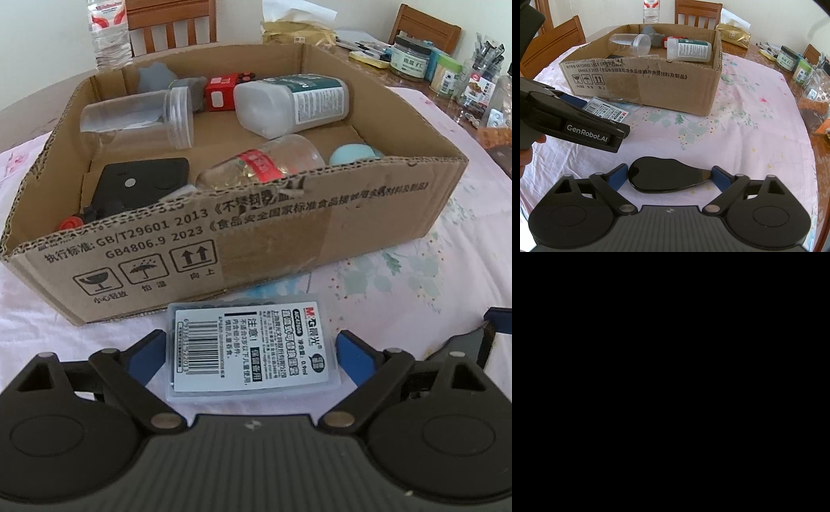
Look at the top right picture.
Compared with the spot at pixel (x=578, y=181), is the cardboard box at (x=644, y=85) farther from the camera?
yes

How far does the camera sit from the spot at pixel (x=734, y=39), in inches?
15.4

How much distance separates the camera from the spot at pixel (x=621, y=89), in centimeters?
18.7

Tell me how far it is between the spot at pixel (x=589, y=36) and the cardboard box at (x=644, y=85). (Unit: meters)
0.617

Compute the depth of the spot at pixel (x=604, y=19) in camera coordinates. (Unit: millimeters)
1027

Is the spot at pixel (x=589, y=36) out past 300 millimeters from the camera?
yes

